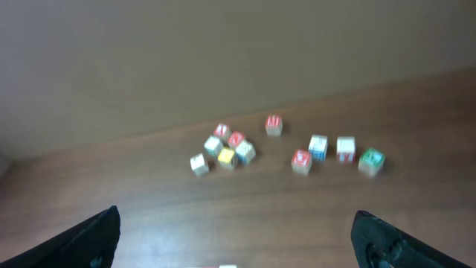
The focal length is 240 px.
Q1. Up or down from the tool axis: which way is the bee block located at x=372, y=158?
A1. down

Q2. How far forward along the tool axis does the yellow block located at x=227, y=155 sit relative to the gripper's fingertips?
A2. 376 mm

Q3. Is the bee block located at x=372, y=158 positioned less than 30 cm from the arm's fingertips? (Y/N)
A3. N

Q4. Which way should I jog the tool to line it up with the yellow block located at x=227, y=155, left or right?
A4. left

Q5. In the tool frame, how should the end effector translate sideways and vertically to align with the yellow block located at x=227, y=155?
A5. left: 21 mm, down: 184 mm

